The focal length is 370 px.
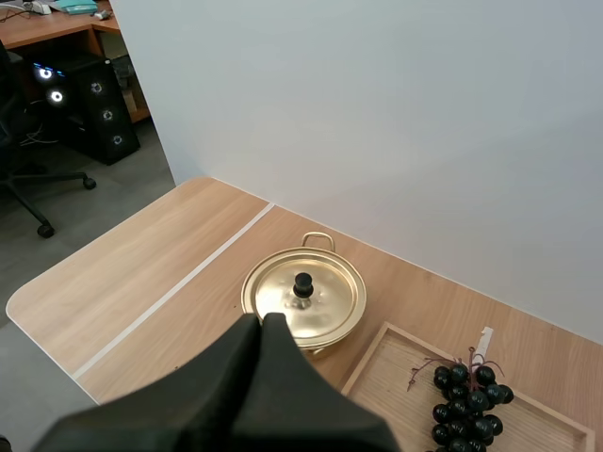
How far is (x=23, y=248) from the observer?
1653mm

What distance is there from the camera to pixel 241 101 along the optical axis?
63.0cm

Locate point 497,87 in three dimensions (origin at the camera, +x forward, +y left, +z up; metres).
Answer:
(0.393, -0.211, 0.155)

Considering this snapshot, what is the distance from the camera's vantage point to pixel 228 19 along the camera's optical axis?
538 millimetres

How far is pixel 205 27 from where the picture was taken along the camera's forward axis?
1.880ft

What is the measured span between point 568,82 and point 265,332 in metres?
0.409

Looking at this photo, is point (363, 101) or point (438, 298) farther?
point (438, 298)

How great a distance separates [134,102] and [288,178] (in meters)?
2.077

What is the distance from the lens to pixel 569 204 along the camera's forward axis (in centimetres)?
42.4

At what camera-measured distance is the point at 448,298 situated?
57.9cm

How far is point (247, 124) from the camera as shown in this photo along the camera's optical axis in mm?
658

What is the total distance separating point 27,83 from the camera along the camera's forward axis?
204.4cm

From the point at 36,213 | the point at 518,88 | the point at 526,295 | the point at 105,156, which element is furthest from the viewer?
the point at 105,156

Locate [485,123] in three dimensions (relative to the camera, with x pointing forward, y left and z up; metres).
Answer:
(0.423, -0.212, 0.124)

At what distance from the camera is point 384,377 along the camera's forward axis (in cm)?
47.6

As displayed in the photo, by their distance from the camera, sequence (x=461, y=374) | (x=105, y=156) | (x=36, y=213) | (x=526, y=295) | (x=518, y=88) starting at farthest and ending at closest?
1. (x=105, y=156)
2. (x=36, y=213)
3. (x=526, y=295)
4. (x=461, y=374)
5. (x=518, y=88)

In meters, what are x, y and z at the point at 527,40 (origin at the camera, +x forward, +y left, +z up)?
(0.354, -0.219, 0.185)

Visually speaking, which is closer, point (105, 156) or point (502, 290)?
point (502, 290)

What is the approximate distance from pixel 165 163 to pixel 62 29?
80.4 cm

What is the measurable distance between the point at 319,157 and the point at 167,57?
0.347m

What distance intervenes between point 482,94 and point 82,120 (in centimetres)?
219.8

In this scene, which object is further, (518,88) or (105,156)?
(105,156)

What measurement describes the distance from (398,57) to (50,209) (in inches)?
78.78
